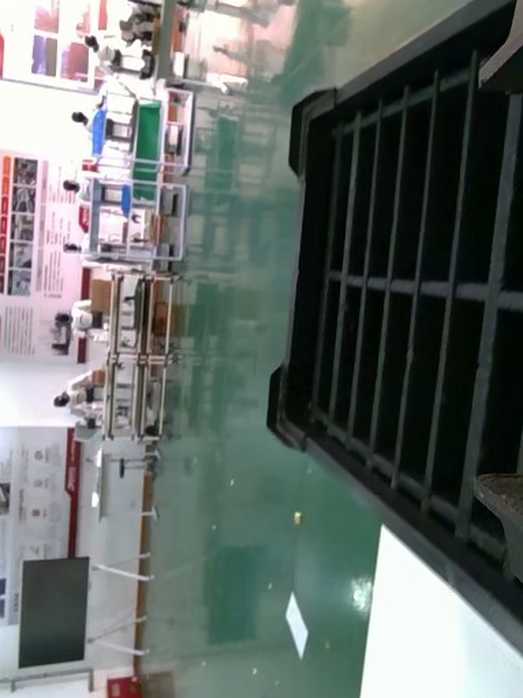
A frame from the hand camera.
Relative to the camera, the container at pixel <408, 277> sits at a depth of 0.41 m.
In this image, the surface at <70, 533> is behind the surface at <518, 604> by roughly 6.52 m.
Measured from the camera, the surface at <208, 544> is 4.42 m away.
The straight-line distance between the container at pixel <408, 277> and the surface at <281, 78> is 3.38 m.
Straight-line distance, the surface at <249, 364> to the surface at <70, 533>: 4.52 m.
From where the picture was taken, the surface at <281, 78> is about 3.34 m away.
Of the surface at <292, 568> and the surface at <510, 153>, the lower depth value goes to the surface at <510, 153>.
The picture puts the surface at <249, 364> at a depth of 3.59 m.
